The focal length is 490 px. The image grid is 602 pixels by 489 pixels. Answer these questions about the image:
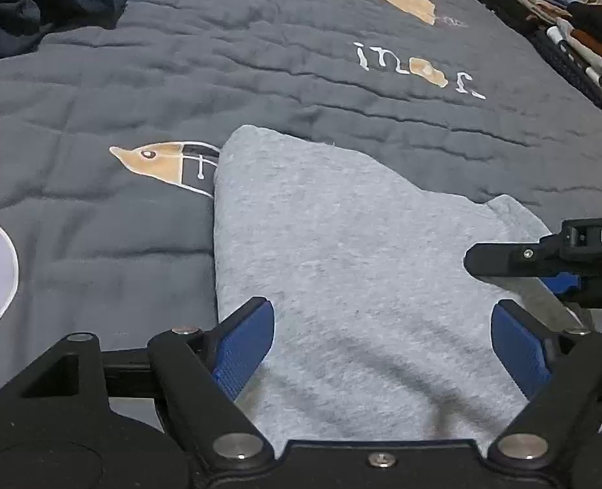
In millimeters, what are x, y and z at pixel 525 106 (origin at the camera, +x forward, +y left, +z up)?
(625, -320, 196)

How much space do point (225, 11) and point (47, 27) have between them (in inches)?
8.19

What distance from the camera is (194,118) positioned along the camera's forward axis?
1.059 ft

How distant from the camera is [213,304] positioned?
22.9cm

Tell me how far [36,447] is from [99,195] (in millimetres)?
205

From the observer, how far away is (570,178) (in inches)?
19.71

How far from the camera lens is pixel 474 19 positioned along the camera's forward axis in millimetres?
965

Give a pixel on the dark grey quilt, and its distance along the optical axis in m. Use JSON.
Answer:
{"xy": [252, 66], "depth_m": 0.412}

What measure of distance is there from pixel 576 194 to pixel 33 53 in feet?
1.80

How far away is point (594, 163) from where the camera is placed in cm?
57.2

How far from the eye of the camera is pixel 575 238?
20.2 centimetres

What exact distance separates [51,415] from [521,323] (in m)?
0.11

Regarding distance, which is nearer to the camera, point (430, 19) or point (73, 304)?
point (73, 304)

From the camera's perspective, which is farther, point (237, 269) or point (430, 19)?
point (430, 19)

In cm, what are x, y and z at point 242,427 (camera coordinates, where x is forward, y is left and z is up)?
(7.1, 1.0, -2.8)

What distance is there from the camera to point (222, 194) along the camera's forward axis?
254mm

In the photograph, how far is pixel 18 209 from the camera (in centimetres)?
21.8

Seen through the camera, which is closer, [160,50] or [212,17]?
[160,50]

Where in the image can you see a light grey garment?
(343, 254)
